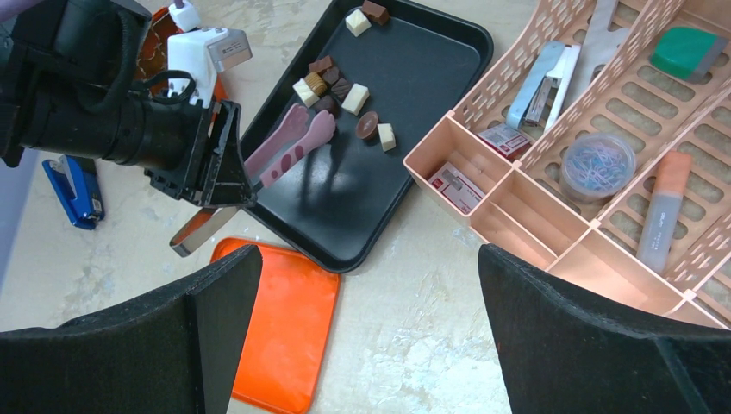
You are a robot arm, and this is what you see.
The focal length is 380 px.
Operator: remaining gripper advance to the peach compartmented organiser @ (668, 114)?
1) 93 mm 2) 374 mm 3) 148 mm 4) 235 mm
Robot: 4
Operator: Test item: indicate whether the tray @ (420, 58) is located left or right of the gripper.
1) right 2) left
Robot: 1
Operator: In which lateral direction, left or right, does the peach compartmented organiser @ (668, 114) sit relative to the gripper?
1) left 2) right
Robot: 2
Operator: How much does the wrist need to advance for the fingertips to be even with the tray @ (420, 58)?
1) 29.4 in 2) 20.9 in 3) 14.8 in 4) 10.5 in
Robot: 3
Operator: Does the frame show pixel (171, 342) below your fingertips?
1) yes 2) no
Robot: 1
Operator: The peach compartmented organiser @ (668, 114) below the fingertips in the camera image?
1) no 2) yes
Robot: 1
